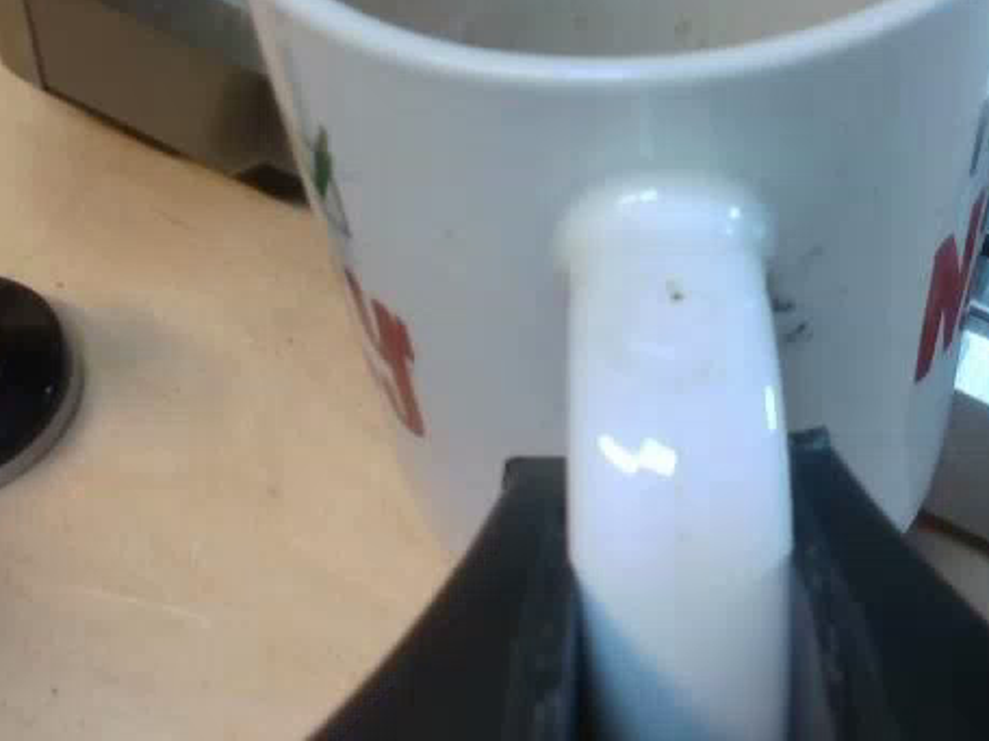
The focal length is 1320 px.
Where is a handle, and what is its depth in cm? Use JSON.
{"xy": [679, 540], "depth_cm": 9.1}
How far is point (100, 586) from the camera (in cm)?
26.8
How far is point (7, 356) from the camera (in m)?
0.281
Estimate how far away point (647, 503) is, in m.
0.092
